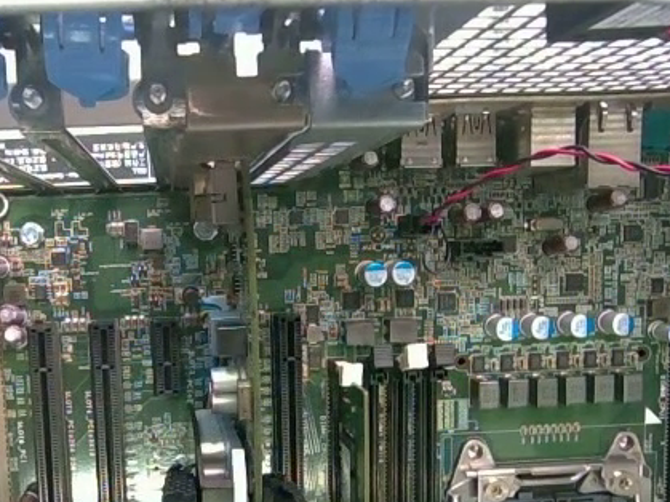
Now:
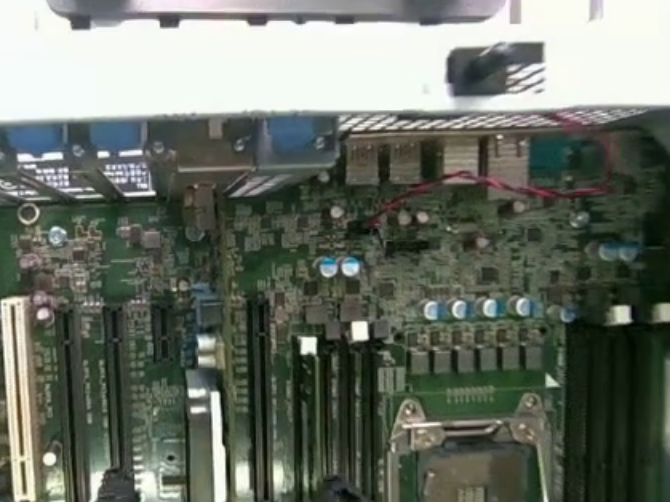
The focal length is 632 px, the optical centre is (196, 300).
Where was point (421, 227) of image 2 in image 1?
[491, 224]
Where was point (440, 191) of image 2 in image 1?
[516, 177]
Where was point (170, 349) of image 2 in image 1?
[174, 377]
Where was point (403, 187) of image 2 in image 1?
[471, 172]
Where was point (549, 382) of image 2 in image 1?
[649, 418]
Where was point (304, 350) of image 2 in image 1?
[347, 381]
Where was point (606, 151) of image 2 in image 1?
out of view
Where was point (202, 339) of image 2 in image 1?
[218, 373]
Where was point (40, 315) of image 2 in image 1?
[9, 335]
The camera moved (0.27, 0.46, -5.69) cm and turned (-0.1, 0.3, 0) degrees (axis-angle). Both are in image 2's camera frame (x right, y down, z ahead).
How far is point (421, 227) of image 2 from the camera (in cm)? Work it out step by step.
Match in image 1: (491, 224)
Lens distortion: small
Corrected for the turn = (491, 224) rotated by (0.1, -0.3, 0) degrees = (487, 223)
Shift in x = 487 − 421 = 66 px
Pixels from centre = 487 − 196 = 291 px
Depth = (focal length × move right − pixels from centre × move ahead) ÷ shift = (632 × 0.27 − 291 × (-5.69)) ÷ 66 = (170.64 − (-1655.79)) ÷ 66 = 1826.43 ÷ 66 = 27.7 cm
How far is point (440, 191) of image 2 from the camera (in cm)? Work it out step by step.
Match in image 1: (516, 177)
Lens distortion: small
Corrected for the turn = (516, 177) rotated by (0.1, -0.3, 0) degrees = (512, 176)
Shift in x = 512 − 440 = 72 px
Pixels from centre = 512 − 196 = 316 px
Depth = (focal length × move right − pixels from centre × move ahead) ÷ shift = (632 × 0.27 − 316 × (-5.69)) ÷ 72 = (170.64 − (-1798.04)) ÷ 72 = 1968.68 ÷ 72 = 27.3 cm
